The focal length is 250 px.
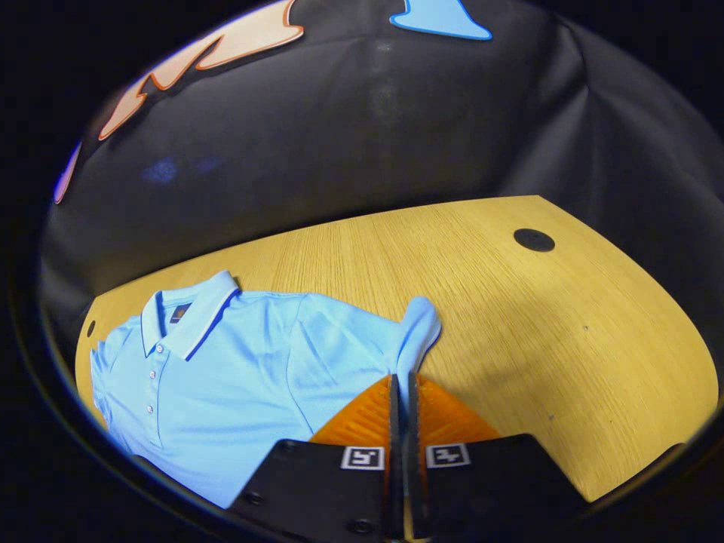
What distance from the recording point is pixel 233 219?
1.033 ft

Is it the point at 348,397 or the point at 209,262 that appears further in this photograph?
the point at 209,262

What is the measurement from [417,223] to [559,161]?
0.386m

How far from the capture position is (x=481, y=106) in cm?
24.4

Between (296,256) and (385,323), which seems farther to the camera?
(296,256)

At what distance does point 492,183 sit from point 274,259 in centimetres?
37.7

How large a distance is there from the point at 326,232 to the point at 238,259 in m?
0.135

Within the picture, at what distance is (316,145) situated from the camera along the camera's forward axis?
265 mm

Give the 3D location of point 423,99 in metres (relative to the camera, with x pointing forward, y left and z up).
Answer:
(0.235, -0.067, 0.260)

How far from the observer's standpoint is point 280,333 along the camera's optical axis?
7.71 inches

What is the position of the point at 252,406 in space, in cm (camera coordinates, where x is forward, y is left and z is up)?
(14.3, 9.0, -11.3)

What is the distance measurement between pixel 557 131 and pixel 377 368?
557 mm

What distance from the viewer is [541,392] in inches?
4.31

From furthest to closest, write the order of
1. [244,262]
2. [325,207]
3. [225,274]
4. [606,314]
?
[325,207] → [244,262] → [225,274] → [606,314]

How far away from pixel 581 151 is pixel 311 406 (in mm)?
689

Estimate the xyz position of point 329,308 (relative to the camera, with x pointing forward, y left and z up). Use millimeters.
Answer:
(204, 28, -35)

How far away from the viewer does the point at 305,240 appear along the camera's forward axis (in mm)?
315

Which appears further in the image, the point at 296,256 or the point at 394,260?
the point at 296,256

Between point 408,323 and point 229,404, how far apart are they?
0.167 m

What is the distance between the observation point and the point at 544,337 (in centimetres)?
14.2

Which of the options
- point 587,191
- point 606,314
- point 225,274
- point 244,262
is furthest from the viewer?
point 587,191

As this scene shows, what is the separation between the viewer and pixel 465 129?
10.75 inches

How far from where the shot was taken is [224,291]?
242mm
